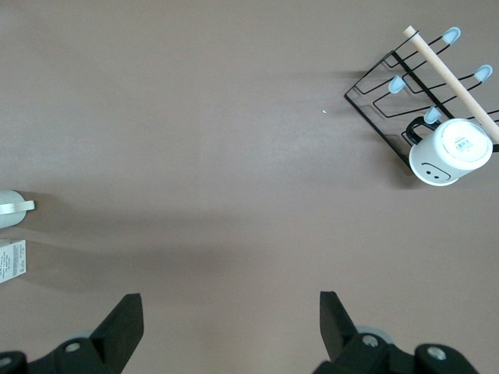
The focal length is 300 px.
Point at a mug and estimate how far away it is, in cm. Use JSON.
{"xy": [453, 151], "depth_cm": 45.4}
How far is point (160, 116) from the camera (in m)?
0.616
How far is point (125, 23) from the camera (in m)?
0.604
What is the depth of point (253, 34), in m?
0.605
